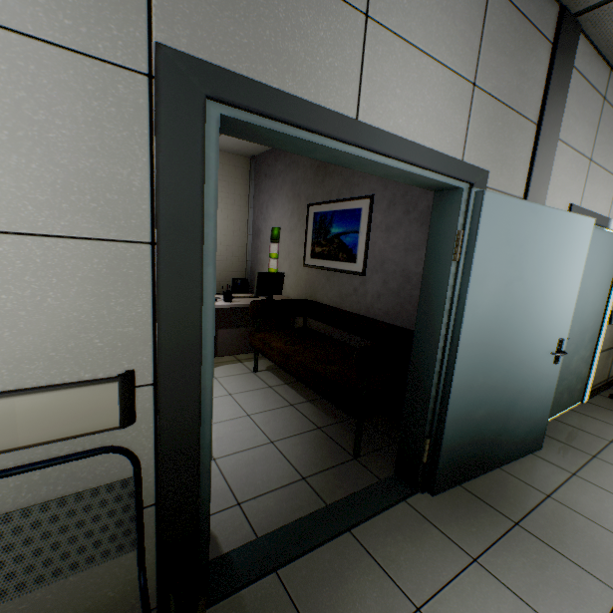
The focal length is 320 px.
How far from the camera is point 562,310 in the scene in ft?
8.44

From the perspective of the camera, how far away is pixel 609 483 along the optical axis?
2.52 m

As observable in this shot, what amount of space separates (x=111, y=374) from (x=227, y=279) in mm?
5476

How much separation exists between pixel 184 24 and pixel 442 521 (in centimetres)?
276

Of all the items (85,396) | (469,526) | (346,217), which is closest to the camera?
(85,396)

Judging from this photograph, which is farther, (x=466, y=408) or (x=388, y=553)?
(x=466, y=408)

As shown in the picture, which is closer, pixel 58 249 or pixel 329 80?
pixel 58 249

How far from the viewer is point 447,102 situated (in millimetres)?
1687

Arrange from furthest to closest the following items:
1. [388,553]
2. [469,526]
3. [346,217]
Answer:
[346,217]
[469,526]
[388,553]

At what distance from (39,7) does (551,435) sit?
4.45 metres

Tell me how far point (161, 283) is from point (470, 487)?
257 centimetres

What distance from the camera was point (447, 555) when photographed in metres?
1.79

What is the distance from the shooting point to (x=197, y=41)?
3.32 ft

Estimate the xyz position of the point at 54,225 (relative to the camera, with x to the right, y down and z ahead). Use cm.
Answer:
(-71, -23, 90)

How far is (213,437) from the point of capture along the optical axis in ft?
8.95

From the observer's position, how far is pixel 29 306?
900mm

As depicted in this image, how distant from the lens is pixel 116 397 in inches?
40.2

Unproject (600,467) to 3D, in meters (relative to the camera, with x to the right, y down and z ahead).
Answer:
(2.52, 1.39, 2.72)

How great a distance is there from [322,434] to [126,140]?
2.65 meters

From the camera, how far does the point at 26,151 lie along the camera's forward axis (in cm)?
84

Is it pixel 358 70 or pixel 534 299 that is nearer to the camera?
pixel 358 70

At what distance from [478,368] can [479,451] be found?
27.9 inches

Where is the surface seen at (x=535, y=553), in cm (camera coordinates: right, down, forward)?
(134, 145, 185)
